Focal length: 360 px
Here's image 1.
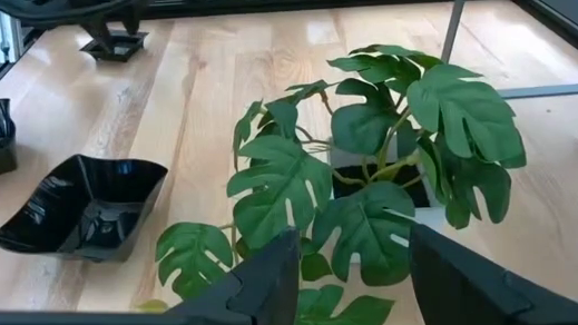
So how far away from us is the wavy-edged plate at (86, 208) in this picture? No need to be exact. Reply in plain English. Judging by eye, the wavy-edged plate at (86, 208) is 0.30 metres from the camera.
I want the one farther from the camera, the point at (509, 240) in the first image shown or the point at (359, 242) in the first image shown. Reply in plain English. As for the point at (509, 240) in the first image shown and the point at (359, 242) in the first image shown, the farther away is the point at (509, 240) in the first image shown.
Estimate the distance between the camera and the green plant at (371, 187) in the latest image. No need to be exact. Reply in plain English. Judging by eye, the green plant at (371, 187) in the latest image is 0.19 metres from the camera.
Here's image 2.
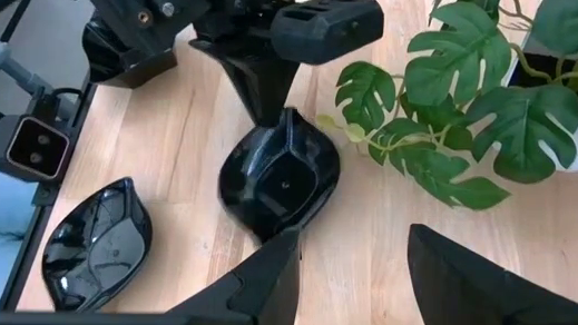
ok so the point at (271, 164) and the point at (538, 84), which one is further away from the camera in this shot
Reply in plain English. Between the point at (271, 164) and the point at (538, 84), the object deeper in the scene is the point at (271, 164).
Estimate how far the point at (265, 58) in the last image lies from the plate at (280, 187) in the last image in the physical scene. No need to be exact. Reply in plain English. The actual distance between the plate at (280, 187) in the last image and the point at (265, 58) in the last image is close to 0.09 metres.
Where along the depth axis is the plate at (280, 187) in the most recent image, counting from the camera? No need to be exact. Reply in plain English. The plate at (280, 187) in the most recent image has a depth from the camera of 0.25 metres.
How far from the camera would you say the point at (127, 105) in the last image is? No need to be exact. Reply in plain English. Along the camera's viewing axis, the point at (127, 105) in the last image is 0.36 metres out.
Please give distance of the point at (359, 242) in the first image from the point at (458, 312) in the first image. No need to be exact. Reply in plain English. The actual distance between the point at (359, 242) in the first image and the point at (458, 312) in the first image is close to 0.11 metres.
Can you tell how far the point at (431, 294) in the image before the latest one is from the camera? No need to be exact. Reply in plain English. The distance from the camera to the point at (431, 294) in the image before the latest one is 0.08 metres.
